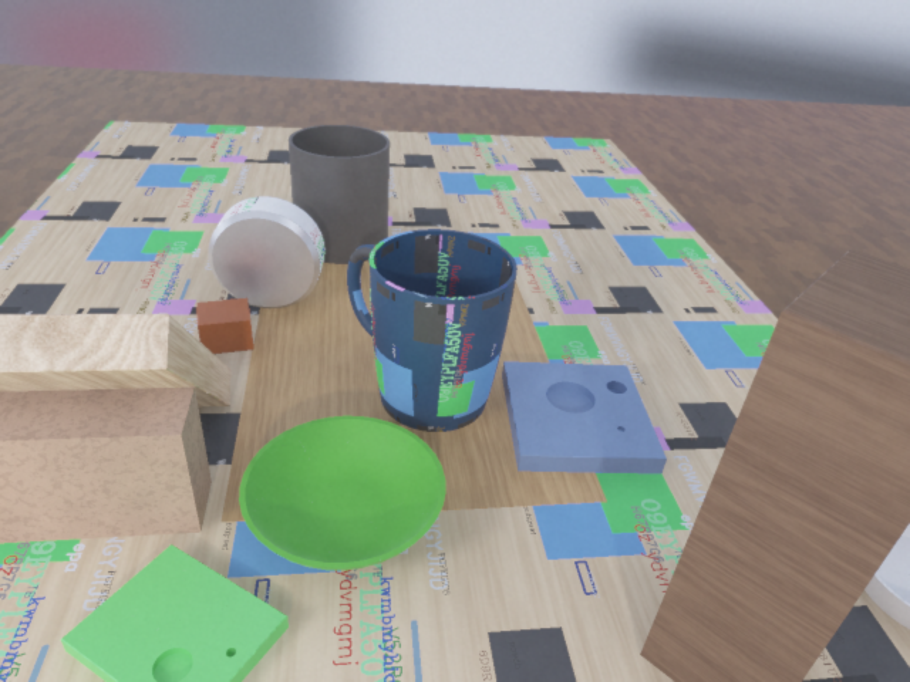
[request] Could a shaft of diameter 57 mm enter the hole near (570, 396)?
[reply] no
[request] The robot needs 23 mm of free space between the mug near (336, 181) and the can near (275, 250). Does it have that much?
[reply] yes
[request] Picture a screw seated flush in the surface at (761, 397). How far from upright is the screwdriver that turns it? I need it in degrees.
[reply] 90
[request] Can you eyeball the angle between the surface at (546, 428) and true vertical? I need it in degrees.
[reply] 90
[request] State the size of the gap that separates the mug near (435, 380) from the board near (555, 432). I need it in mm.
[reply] 12
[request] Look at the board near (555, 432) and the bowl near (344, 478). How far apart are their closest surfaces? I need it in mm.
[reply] 56
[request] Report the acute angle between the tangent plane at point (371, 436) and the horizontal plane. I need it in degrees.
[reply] 55
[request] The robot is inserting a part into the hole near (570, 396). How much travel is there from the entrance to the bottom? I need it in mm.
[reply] 6
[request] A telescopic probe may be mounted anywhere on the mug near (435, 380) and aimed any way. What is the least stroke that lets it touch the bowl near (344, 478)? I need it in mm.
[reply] 25
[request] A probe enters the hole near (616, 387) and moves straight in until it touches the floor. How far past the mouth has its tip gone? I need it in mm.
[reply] 7
